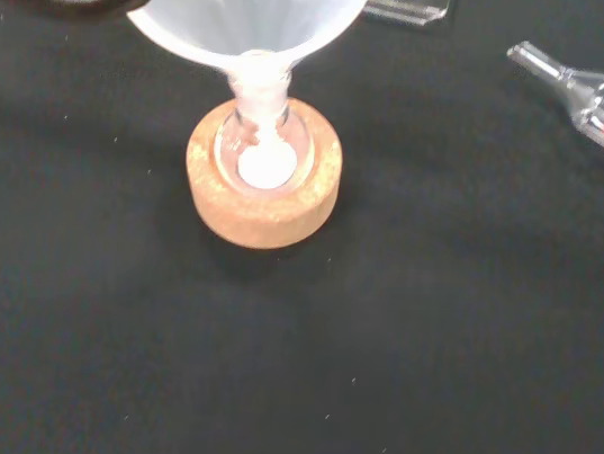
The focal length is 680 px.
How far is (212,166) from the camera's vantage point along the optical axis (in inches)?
13.70

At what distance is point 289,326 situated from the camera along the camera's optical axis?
337 millimetres

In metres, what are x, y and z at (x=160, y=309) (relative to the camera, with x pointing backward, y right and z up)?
(-0.338, -0.069, -0.040)

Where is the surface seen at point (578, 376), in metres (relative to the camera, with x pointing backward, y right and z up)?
(-0.330, 0.134, -0.073)

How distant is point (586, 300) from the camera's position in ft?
1.149

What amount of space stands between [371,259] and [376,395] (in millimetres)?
72

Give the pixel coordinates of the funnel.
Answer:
(249,17)

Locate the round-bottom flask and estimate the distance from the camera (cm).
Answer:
(263, 156), 33.6 cm

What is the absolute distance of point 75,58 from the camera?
41.2 cm

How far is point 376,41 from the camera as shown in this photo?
1.416 ft

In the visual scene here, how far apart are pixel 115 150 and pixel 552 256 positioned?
0.796 ft

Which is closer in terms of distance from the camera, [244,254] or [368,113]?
[244,254]

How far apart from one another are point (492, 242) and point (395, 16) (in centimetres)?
16.7

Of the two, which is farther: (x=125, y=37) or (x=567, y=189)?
(x=125, y=37)

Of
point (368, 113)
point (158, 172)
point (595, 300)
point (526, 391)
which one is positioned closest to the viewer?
point (526, 391)

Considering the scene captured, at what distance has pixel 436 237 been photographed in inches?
14.35

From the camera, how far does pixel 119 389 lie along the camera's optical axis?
31.8cm

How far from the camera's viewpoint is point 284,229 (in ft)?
1.120

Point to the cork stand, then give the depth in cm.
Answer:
[266, 202], 33.8 cm

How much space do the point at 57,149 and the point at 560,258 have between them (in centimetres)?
27.6
